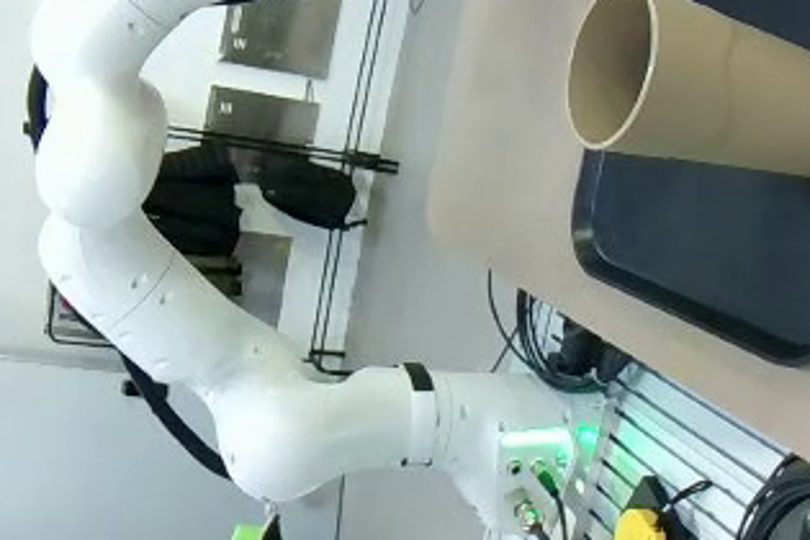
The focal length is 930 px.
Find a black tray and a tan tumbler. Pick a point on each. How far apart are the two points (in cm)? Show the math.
Black tray: pixel (762, 258), depth ≈ 56.9 cm
Tan tumbler: pixel (672, 78), depth ≈ 41.4 cm
Gap across the image ≈ 11.5 cm
Depth gap = 56.9 - 41.4 = 15.5 cm
Straight-line distance = √(gap across the image² + depth gap²) = √(11.5² + 15.5²) = 19.3 cm
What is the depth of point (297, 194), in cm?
403.6
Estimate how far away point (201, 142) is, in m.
3.987
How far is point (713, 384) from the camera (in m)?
0.602
